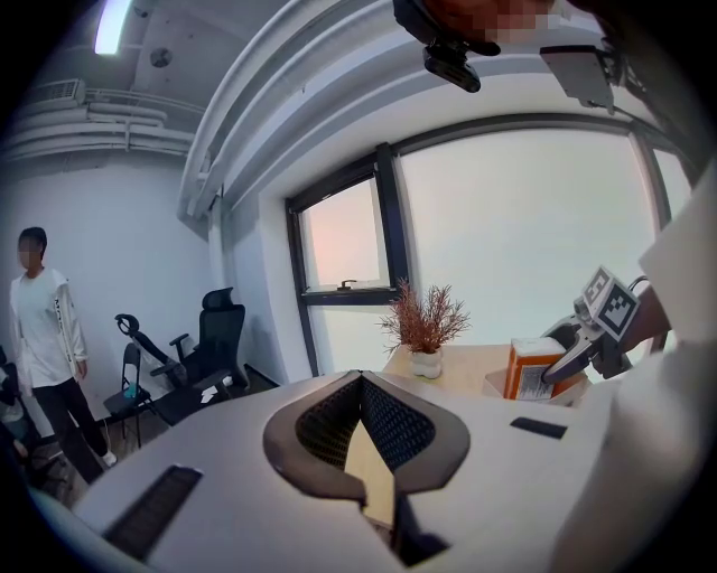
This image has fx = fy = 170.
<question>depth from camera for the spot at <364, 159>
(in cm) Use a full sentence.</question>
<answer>The spot at <364, 159> lies at roughly 92.0 centimeters from the camera.</answer>
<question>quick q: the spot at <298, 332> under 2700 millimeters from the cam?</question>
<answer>yes</answer>
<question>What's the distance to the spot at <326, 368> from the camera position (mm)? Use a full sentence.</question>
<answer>From where the picture was taken, the spot at <326, 368> is about 1553 millimeters away.</answer>
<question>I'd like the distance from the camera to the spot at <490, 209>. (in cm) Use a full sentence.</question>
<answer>The distance between the lens and the spot at <490, 209> is 68.9 centimeters.</answer>
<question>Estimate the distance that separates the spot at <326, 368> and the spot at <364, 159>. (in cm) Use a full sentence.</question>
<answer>The direct distance between the spot at <326, 368> and the spot at <364, 159> works out to 176.0 centimeters.</answer>
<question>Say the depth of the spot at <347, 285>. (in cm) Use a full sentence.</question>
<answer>The z-distance from the camera to the spot at <347, 285> is 121.8 centimeters.</answer>
